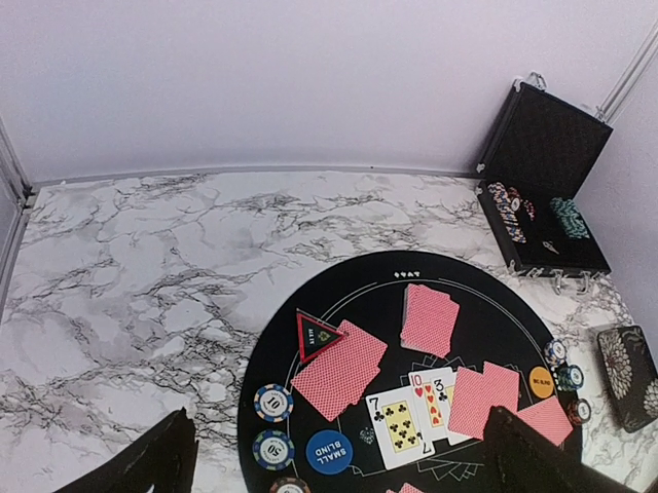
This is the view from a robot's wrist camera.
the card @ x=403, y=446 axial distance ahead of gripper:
0.16 m
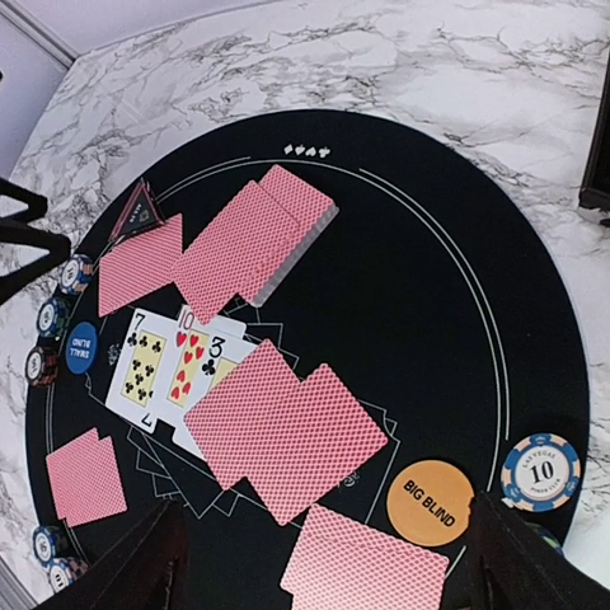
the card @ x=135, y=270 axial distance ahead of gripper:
0.28 m
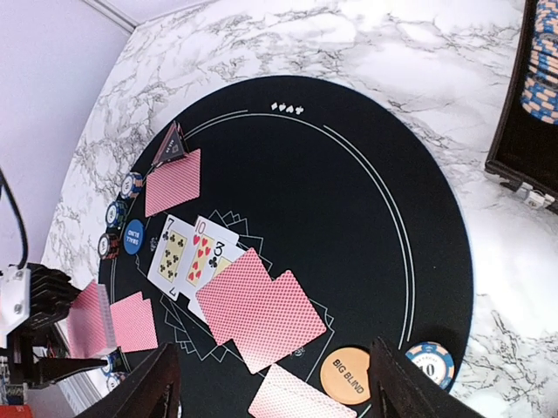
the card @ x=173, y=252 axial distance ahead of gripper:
0.22 m
